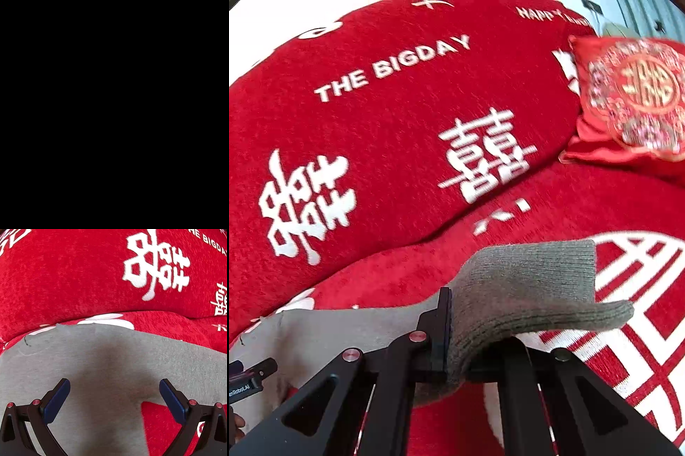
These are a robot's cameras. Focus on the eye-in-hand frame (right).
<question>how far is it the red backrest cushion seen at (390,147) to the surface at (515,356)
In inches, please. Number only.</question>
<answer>13.5</answer>
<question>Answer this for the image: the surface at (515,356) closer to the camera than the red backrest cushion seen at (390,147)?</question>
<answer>yes</answer>
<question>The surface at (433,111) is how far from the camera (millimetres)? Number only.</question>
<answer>336</answer>
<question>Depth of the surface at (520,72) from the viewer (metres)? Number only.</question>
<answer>0.355</answer>
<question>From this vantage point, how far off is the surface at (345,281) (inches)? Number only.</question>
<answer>13.5</answer>
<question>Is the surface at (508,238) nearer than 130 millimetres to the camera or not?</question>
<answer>no</answer>
